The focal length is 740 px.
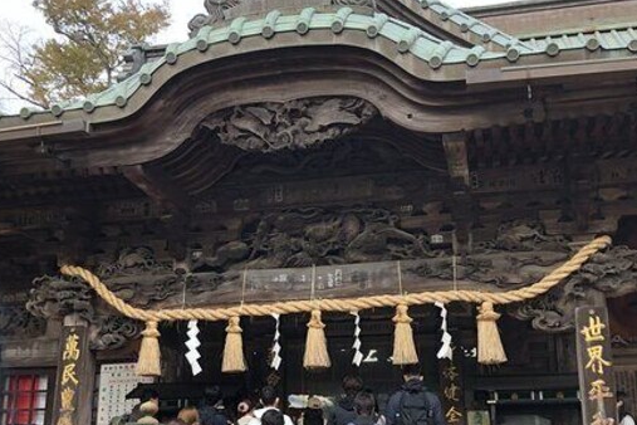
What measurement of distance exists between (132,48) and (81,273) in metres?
4.41

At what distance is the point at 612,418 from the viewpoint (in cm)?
777

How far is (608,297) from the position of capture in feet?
27.8

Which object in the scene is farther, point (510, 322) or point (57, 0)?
point (57, 0)

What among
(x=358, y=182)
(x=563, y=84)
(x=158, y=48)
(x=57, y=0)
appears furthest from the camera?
(x=57, y=0)

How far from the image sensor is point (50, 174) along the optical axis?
8.98m

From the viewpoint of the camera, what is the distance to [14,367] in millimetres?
11612

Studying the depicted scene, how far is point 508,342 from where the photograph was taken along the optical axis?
34.4ft

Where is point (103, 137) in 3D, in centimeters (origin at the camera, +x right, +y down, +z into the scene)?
(-243, -84, 831)

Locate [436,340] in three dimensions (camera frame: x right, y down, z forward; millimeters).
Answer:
(1719, 1863, 10700)

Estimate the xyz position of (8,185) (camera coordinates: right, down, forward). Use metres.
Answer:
(-3.98, -0.35, 9.35)

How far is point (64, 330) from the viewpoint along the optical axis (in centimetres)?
942

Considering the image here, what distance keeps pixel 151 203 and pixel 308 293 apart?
2.48 m

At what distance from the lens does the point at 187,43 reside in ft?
26.2

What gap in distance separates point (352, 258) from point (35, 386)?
607cm

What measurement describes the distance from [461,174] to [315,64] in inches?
80.6

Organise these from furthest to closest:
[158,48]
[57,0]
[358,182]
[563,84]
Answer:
[57,0] → [158,48] → [358,182] → [563,84]

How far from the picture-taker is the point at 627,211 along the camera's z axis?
334 inches

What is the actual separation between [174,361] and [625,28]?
8243 millimetres

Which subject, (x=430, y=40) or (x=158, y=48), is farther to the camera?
(x=158, y=48)

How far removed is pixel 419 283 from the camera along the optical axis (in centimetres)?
867

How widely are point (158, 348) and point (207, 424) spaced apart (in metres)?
1.13

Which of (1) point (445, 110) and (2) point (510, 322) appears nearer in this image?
(1) point (445, 110)
